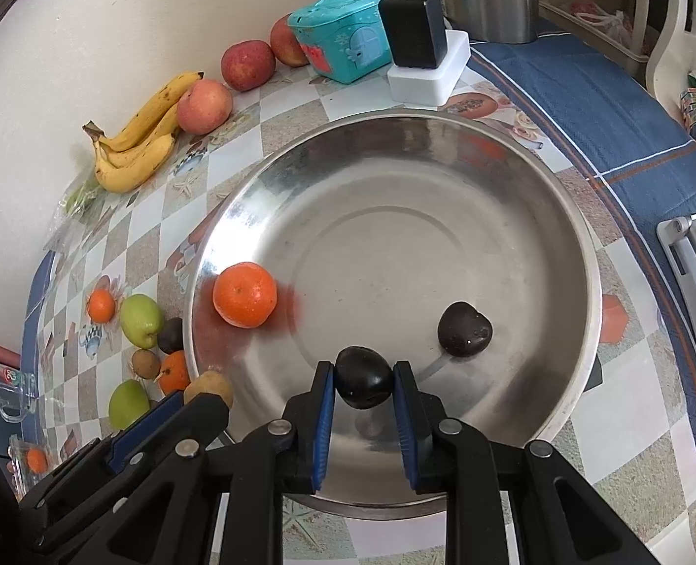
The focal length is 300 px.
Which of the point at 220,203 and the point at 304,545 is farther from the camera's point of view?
the point at 220,203

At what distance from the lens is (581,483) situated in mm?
45

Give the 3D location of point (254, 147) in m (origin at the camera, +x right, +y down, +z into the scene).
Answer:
(-0.091, -0.131, 0.262)

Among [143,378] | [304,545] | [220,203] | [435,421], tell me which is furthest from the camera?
[220,203]

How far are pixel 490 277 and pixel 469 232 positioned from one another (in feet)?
0.10

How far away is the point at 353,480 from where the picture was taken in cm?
12.3

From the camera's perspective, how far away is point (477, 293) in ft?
0.50

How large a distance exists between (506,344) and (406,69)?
223 mm

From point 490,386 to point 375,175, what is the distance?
152 millimetres

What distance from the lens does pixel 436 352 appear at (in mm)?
150

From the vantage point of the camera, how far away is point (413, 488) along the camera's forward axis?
64 mm

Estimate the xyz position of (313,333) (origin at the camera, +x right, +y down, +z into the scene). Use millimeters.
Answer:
(-21, 30, 176)

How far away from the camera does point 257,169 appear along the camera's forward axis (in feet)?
0.65

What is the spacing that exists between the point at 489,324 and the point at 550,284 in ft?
0.14

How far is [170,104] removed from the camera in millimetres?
311

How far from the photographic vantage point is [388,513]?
0.10 m

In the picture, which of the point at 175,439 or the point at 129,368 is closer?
the point at 175,439
